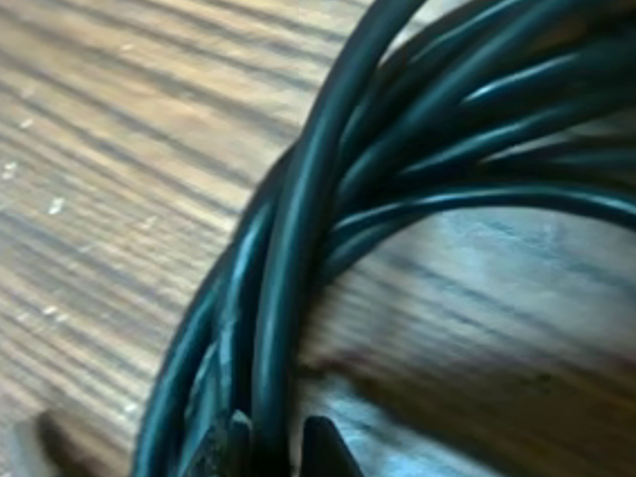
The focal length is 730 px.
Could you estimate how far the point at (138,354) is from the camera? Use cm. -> That's 12.9 cm.
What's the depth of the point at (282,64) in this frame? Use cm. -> Around 11.1 cm.
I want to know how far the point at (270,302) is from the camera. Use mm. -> Estimated at 91 mm.
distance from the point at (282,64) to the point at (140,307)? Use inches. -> They're about 1.9 in apart.
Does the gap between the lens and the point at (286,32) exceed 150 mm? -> nope
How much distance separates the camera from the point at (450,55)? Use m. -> Roughly 0.091 m from the viewpoint.
